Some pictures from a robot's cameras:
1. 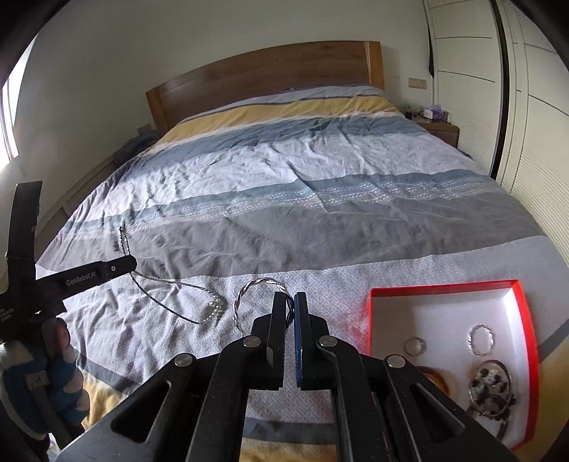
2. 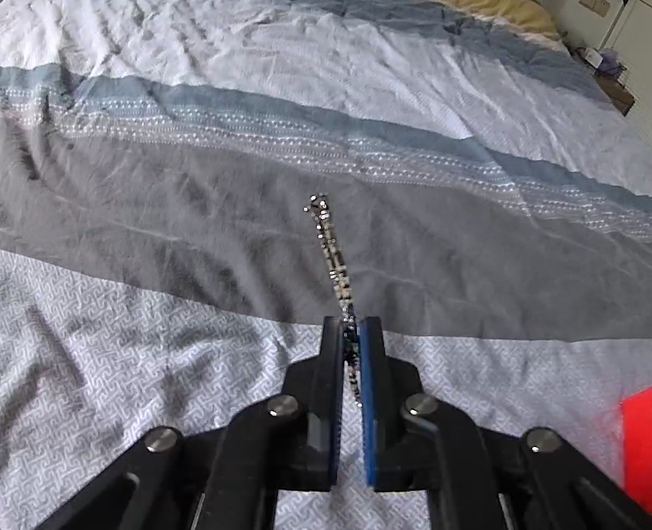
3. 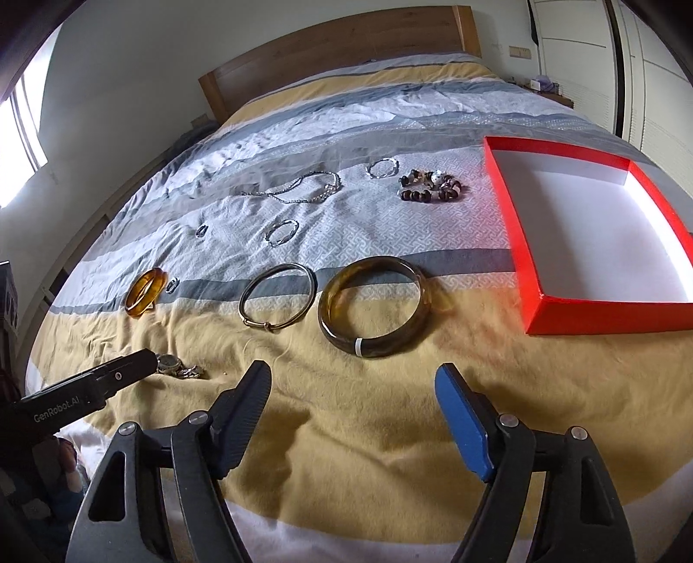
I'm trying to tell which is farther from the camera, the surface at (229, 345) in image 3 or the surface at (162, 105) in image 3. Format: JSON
{"estimate": "surface at (162, 105) in image 3"}

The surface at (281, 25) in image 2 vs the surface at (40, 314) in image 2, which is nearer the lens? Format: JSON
{"estimate": "surface at (40, 314) in image 2"}

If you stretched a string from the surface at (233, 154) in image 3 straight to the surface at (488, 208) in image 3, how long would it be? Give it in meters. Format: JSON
{"estimate_m": 0.719}

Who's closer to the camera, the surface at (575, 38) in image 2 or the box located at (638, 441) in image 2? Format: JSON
{"estimate": "box located at (638, 441) in image 2"}

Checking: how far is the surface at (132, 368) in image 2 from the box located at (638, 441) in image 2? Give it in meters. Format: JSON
{"estimate_m": 0.351}

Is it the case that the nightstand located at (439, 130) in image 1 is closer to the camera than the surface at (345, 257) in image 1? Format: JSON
{"estimate": false}

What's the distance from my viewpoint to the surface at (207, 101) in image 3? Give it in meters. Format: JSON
{"estimate_m": 1.361}

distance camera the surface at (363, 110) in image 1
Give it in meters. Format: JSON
{"estimate_m": 0.964}

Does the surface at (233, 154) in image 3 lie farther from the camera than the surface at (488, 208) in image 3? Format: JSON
{"estimate": true}

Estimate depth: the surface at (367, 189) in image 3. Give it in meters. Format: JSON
{"estimate_m": 0.273}

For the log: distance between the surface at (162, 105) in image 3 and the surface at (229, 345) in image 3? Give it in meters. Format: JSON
{"estimate_m": 2.254}

